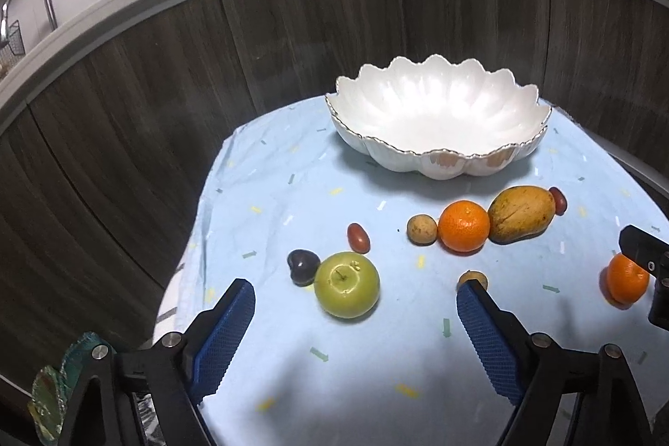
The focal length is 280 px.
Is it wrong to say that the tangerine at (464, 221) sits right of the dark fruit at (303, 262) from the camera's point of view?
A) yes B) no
B
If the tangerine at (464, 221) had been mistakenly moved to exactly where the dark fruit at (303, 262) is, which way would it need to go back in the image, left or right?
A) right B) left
A
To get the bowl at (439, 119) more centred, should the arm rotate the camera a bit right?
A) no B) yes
B
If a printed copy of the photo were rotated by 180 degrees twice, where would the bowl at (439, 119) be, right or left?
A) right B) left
A
